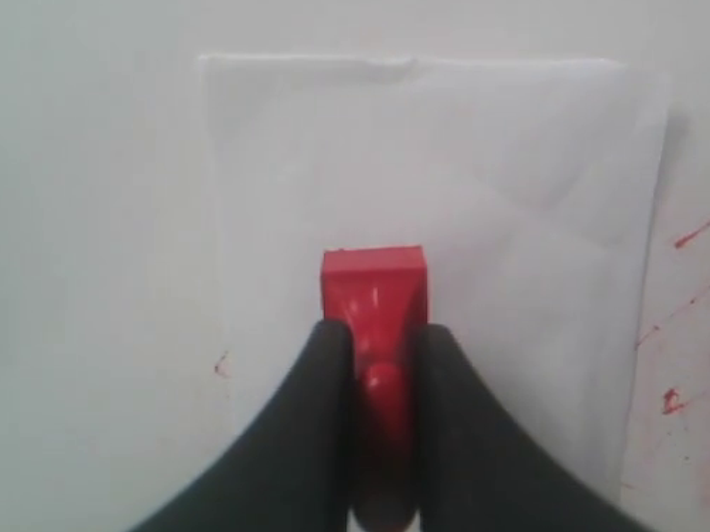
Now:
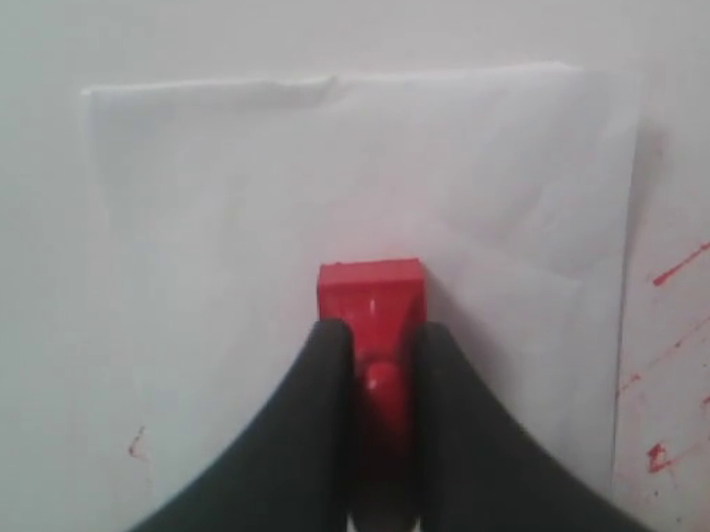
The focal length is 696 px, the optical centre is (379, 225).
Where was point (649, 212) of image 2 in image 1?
[674, 184]
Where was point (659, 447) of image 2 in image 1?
[673, 392]
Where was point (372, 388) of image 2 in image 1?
moved
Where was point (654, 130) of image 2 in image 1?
[681, 115]
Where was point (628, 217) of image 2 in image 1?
[657, 187]
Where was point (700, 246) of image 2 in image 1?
out of view
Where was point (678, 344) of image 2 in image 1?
[693, 300]
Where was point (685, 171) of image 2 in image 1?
[705, 151]
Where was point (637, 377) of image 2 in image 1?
[657, 327]
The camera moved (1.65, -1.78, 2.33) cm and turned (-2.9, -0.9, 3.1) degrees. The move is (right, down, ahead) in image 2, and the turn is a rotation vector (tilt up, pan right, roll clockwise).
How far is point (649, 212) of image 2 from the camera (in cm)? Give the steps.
Match in image 1: (674, 184)
Lens distortion: small
Corrected for the turn = (674, 184) rotated by (2.9, 0.9, -3.1) degrees = (685, 132)
Disparity in y = 132 − 212 = -80 px
Pixels from centre = 132 − 225 = -93 px
Depth = (focal length × move down − pixels from centre × move ahead) ÷ disparity = (696 × (-1.78) − (-93) × 2.33) ÷ (-80) = (-1238.88 − (-216.69)) ÷ (-80) = -1022.19 ÷ (-80) = 12.8 cm
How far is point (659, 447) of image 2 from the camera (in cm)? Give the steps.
Match in image 1: (673, 392)
Lens distortion: small
Corrected for the turn = (673, 392) rotated by (2.9, 0.9, -3.1) degrees = (691, 340)
Disparity in y = 340 − 447 = -107 px
Pixels from centre = 340 − 225 = 115 px
Depth = (focal length × move down − pixels from centre × move ahead) ÷ disparity = (696 × (-1.78) − 115 × 2.33) ÷ (-107) = (-1238.88 − 267.95) ÷ (-107) = -1506.83 ÷ (-107) = 14.1 cm
